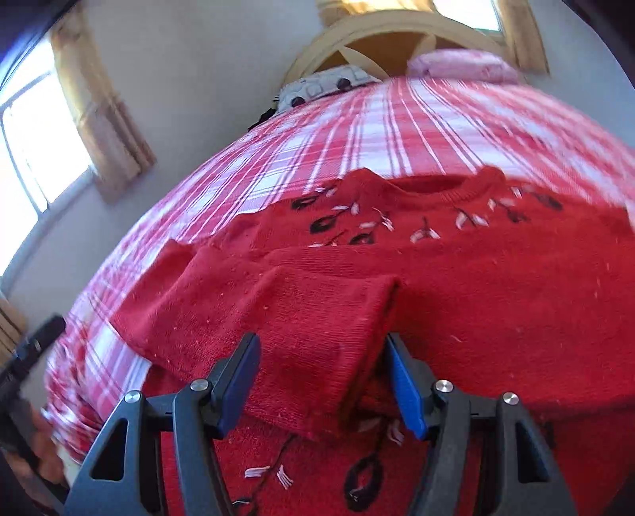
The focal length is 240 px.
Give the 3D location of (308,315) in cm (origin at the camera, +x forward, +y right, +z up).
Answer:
(13.2, -0.6, -2.3)

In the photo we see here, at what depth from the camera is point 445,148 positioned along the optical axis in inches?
10.71

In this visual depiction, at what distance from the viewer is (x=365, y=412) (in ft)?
0.329

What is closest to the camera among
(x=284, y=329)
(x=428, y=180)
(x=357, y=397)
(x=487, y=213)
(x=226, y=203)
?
(x=357, y=397)

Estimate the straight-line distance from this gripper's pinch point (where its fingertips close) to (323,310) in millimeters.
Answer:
16

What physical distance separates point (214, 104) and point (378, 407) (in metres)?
2.287

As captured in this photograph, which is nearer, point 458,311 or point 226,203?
point 458,311

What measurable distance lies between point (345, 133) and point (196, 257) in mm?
368

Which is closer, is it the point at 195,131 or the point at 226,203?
the point at 226,203

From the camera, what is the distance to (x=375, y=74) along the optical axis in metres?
1.203

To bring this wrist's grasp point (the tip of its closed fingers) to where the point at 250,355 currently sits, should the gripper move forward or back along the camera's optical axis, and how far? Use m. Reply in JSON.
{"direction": "back", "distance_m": 0.030}

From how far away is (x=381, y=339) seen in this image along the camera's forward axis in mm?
110

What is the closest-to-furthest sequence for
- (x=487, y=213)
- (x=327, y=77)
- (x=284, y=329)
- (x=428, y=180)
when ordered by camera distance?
(x=284, y=329) < (x=487, y=213) < (x=428, y=180) < (x=327, y=77)

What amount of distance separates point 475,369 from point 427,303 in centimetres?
4.6

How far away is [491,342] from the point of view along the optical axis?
0.095m

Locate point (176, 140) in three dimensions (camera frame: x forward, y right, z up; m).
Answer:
(1.309, -1.011, 0.932)

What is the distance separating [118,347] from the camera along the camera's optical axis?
8.36 inches

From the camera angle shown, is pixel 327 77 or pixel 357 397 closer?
pixel 357 397

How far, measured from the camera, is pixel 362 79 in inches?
39.55

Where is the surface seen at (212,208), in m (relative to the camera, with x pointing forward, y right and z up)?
(0.376, -0.182, 0.109)

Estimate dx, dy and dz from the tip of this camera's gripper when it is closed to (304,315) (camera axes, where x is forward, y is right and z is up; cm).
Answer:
(0.3, -0.9, 1.3)

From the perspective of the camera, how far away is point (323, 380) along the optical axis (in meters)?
0.104

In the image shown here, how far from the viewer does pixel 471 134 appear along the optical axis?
11.21 inches

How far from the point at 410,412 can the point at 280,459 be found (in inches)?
2.88

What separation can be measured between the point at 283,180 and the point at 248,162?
224 millimetres

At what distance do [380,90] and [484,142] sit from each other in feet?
2.632

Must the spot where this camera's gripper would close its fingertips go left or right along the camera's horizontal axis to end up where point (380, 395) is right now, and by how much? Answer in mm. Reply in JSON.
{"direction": "right", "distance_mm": 26}
